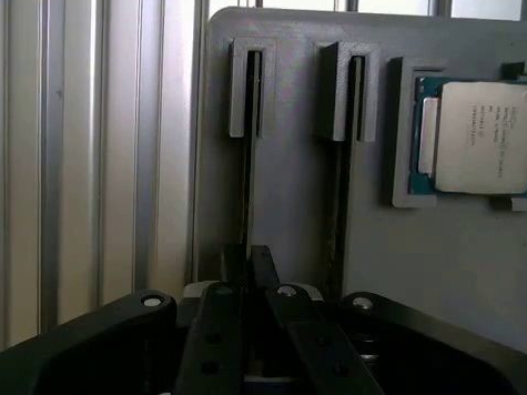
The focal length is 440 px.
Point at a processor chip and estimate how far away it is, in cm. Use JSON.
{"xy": [484, 135], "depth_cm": 16.2}
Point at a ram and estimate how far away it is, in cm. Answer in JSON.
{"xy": [247, 184], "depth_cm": 16.7}
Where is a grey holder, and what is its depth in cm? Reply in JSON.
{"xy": [300, 195], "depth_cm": 17.7}
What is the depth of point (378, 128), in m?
0.17
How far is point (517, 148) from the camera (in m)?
0.16
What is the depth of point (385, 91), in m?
0.17
